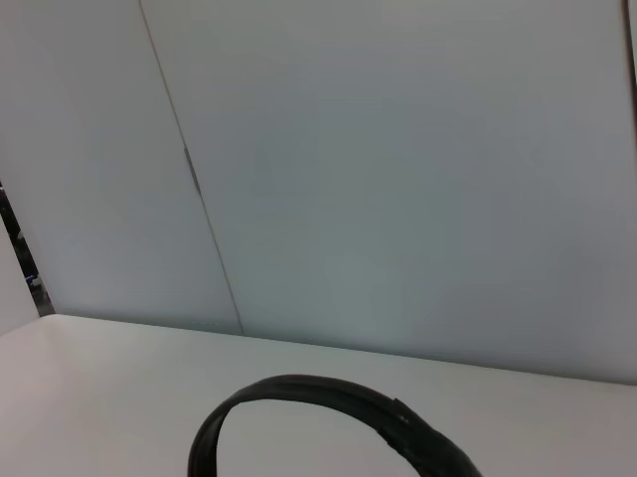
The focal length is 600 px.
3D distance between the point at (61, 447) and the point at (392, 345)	288 mm
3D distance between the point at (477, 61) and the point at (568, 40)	57 mm
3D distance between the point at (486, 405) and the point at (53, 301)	696 mm
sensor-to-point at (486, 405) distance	421 mm
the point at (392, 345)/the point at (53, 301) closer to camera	The point at (392, 345)
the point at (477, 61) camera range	389 mm
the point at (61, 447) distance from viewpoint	499 mm
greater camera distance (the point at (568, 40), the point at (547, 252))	The point at (547, 252)
